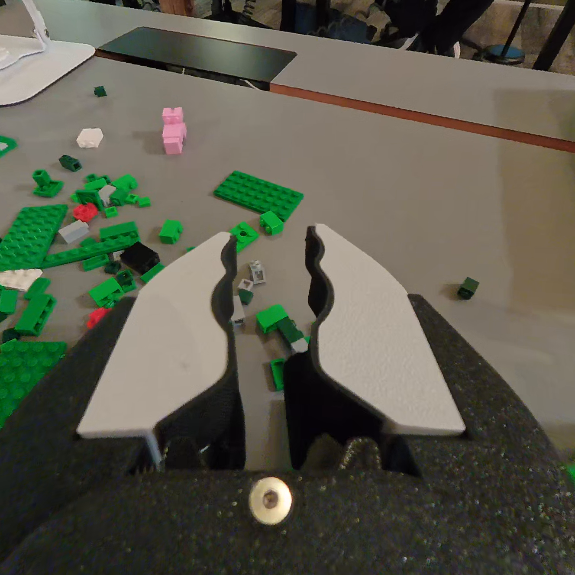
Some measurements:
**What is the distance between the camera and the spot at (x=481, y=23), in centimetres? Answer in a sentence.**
Seen from the camera, the spot at (x=481, y=23) lies at a depth of 246.2 cm.

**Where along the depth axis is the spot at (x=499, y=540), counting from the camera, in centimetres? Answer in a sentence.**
Measured from the camera, the spot at (x=499, y=540) is 5.0 cm away.

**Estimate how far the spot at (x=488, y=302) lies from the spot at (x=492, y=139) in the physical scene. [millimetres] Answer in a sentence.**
The direct distance between the spot at (x=492, y=139) and the spot at (x=488, y=302) works out to 194 mm.

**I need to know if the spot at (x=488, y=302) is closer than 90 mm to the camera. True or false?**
False

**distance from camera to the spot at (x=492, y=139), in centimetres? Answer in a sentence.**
Looking through the camera, the spot at (x=492, y=139) is about 32.3 cm away.

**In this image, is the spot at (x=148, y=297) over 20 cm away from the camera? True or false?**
False

